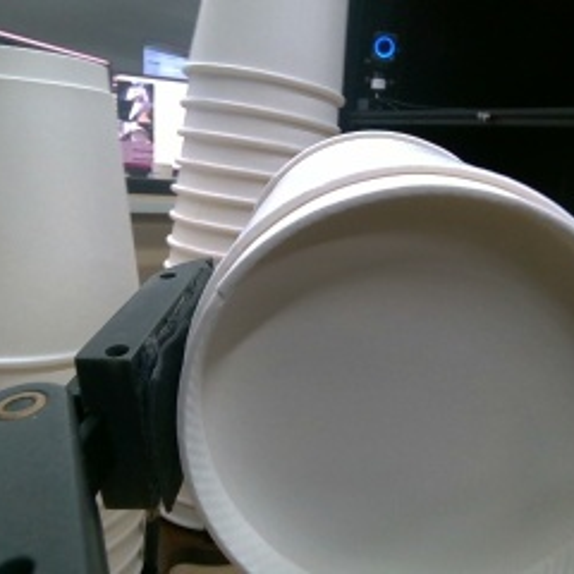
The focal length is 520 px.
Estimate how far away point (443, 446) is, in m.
0.079
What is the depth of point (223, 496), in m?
0.080
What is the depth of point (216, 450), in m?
0.080
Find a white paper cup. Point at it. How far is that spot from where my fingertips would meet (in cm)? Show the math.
Where the fingertips would meet: pixel (385, 321), depth ≈ 11.4 cm
White paper cup: pixel (281, 37), depth ≈ 24.2 cm
Forward = object depth - fingertip depth = 24.2 - 11.4 = 12.8 cm
Right of the fingertips ≈ -3.8 cm
Down from the fingertips ≈ -12.4 cm
Distance = sqrt(forward^2 + right^2 + down^2) = sqrt(12.8^2 + (-3.8)^2 + (-12.4)^2) = 18.2 cm
